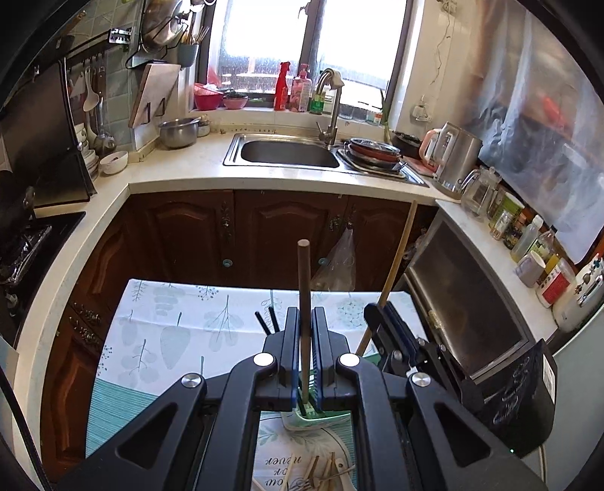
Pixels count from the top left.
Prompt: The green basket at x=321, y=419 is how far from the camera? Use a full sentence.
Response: The camera sees the green basket at x=321, y=419 at a depth of 0.196 meters.

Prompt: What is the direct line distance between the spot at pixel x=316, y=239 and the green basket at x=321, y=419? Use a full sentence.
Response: The Euclidean distance from the spot at pixel x=316, y=239 to the green basket at x=321, y=419 measures 0.674 meters.

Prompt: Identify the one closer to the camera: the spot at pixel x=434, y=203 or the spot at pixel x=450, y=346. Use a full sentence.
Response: In this photo, of the spot at pixel x=434, y=203 and the spot at pixel x=450, y=346, the one closer to the camera is the spot at pixel x=450, y=346.

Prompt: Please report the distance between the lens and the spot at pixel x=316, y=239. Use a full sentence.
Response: The spot at pixel x=316, y=239 lies at roughly 0.830 meters from the camera.

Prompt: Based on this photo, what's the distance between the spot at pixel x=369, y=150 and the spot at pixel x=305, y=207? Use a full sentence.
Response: Going straight from the spot at pixel x=369, y=150 to the spot at pixel x=305, y=207 covers 0.374 meters.

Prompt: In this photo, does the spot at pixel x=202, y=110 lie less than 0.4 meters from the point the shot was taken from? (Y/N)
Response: N

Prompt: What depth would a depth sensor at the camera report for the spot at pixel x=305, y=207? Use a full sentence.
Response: Measured from the camera, the spot at pixel x=305, y=207 is 0.736 meters away.

